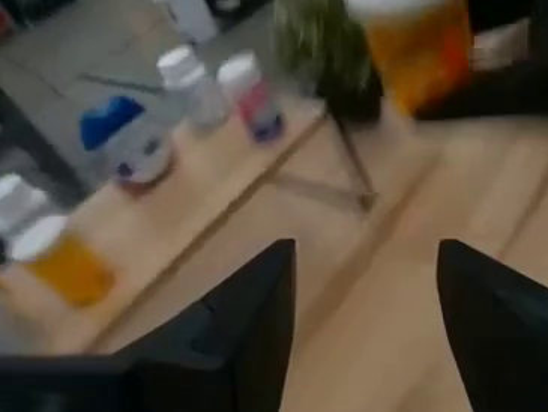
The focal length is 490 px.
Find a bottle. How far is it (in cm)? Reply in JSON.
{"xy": [245, 86], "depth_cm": 44.1}
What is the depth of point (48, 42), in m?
4.159
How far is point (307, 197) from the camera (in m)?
0.640
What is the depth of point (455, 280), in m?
0.092
